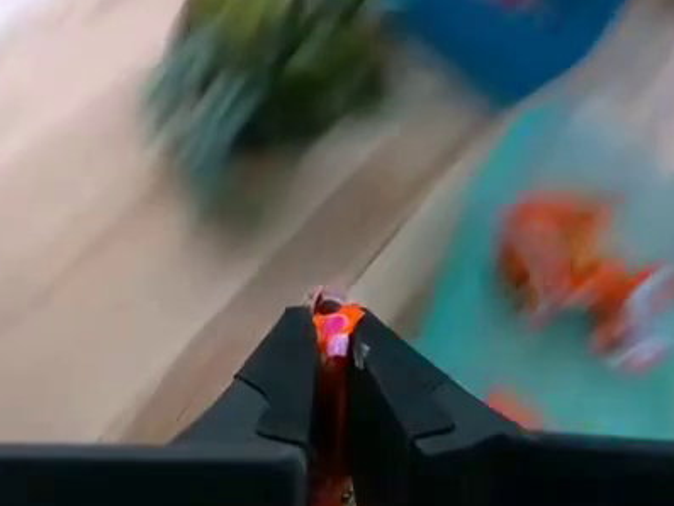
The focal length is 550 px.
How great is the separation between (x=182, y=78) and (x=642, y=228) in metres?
0.321

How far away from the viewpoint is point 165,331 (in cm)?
26.4

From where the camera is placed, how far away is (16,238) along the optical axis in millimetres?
254

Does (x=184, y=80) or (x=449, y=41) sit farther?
(x=449, y=41)

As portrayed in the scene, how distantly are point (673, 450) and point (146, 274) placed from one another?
0.260 metres

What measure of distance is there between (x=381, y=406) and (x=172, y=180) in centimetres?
24.9

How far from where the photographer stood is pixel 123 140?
0.952 feet

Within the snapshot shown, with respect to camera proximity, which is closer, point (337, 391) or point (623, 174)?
point (337, 391)

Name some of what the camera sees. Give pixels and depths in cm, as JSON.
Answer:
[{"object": "orange candy", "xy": [326, 335], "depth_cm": 9.3}]

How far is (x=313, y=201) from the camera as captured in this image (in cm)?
31.8

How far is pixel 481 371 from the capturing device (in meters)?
0.316

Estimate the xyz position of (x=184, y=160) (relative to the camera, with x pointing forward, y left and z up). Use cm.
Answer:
(29.6, 8.5, 5.1)

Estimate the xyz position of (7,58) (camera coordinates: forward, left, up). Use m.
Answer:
(0.283, 0.182, 0.108)

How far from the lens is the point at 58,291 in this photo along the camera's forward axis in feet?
0.830

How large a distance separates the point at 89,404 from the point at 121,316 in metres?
0.043

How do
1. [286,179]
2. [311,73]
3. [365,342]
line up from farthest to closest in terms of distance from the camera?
1. [286,179]
2. [311,73]
3. [365,342]

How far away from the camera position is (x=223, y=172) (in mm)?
303

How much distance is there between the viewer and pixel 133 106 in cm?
30.0
